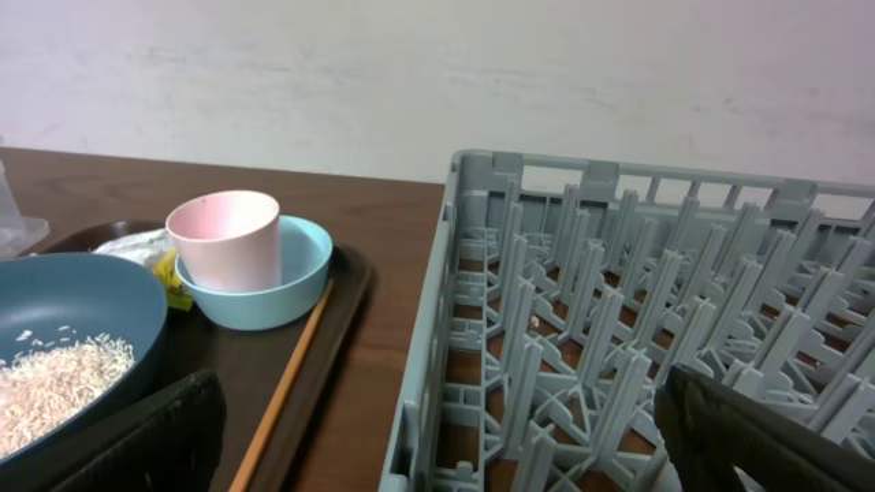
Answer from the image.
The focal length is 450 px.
Question: If the arm swaps the places of the rice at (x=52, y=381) and the cup, which way does the rice travel in the image, left or right?
Options: left | right
Answer: right

Question: Scanning upward from the bottom edge of the image, which of the cup or the rice do you hit first?
Options: the cup | the rice
Answer: the rice

Question: Which object has less sideways clearance from the picture's right border, the rice or the cup?
Options: the cup | the rice
Answer: the cup

